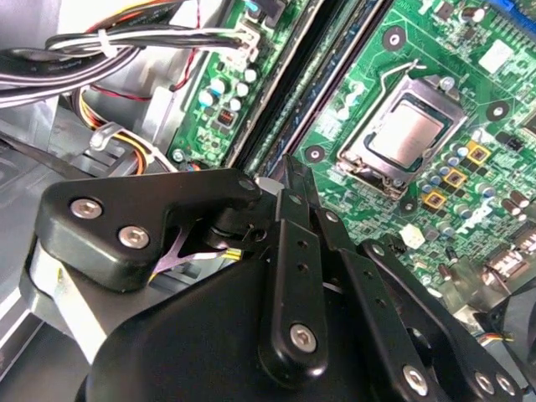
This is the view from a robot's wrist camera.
1. If an object sitting exactly at the photo's centre swapped places with the processor socket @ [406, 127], which way would that object move, right or left?
Right
2. With the camera held level facing south, which way from centre lies the processor socket, west or east?
West
